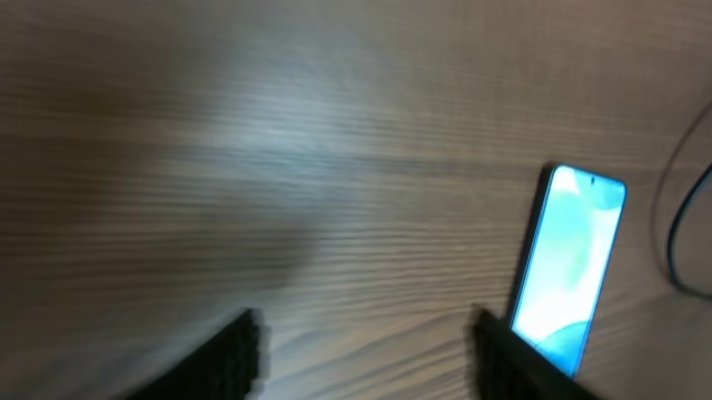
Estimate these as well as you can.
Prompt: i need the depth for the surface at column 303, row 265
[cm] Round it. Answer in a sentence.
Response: The z-distance from the camera to the surface at column 303, row 265 is 18 cm.

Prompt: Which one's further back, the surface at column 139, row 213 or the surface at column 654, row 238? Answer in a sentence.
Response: Measured from the camera, the farther of the surface at column 139, row 213 and the surface at column 654, row 238 is the surface at column 654, row 238.

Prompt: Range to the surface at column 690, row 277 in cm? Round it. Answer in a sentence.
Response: The distance between the camera and the surface at column 690, row 277 comes out to 31 cm.

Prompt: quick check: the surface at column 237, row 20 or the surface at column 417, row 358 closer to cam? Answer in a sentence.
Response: In this photo, of the surface at column 237, row 20 and the surface at column 417, row 358, the one closer to the camera is the surface at column 237, row 20.

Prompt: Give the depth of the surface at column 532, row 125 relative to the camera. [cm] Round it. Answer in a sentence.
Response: The z-distance from the camera to the surface at column 532, row 125 is 22 cm.

